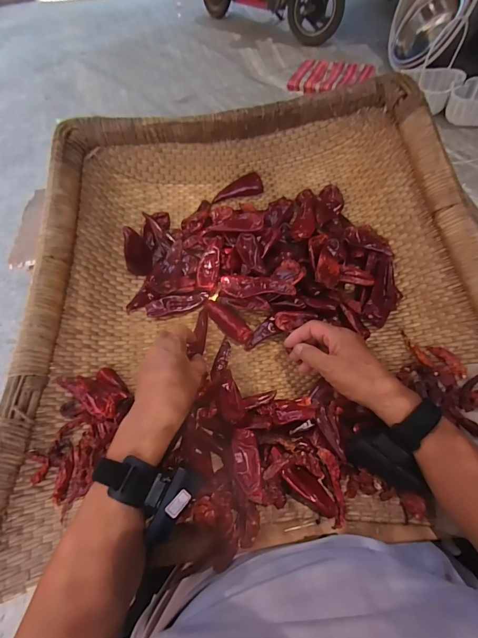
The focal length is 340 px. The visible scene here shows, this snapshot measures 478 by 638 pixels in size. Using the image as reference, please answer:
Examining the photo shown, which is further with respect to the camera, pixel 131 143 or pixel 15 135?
pixel 15 135

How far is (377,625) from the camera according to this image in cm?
21.5

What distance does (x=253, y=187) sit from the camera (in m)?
0.589

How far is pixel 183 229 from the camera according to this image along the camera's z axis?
56.5 cm

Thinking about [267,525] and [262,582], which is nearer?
[262,582]

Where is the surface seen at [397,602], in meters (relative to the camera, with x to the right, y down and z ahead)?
(0.106, 0.189, 0.228)

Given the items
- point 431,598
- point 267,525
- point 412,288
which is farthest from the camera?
point 412,288

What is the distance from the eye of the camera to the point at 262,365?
47.1cm

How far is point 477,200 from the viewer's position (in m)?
1.285

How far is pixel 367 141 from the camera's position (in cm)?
57.0

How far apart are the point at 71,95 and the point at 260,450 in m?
2.622

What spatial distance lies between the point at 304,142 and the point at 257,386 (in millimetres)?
417

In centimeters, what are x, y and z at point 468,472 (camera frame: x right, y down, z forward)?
(20.5, 13.7, 30.7)

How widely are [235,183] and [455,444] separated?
1.616 ft

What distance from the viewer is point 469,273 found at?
426 mm

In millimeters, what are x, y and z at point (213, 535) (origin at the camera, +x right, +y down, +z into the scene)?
(-25, 211, 335)

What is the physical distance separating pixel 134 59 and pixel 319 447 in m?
2.792

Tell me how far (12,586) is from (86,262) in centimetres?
38.3

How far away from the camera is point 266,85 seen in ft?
6.565

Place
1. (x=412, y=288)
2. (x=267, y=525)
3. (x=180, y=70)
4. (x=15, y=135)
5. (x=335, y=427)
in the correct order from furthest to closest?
(x=180, y=70)
(x=15, y=135)
(x=412, y=288)
(x=335, y=427)
(x=267, y=525)

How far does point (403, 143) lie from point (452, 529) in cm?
50.5

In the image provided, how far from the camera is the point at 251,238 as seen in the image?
514 millimetres

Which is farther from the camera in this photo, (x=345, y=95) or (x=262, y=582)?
(x=345, y=95)
